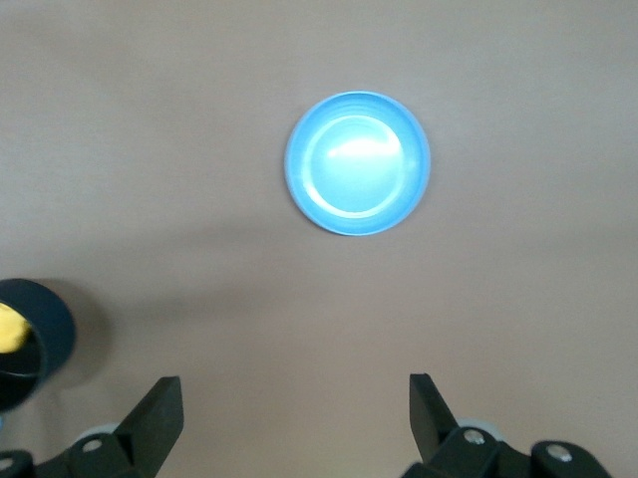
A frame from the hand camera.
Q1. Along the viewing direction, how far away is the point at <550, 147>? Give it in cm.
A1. 56.6 cm.

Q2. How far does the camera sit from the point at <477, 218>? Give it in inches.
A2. 22.7 in.

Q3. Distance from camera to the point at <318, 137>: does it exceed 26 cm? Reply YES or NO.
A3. YES.

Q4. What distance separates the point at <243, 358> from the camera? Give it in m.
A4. 0.593 m.

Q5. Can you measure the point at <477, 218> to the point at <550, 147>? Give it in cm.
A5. 14.9 cm.

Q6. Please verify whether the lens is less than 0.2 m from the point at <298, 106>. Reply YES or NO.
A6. NO.

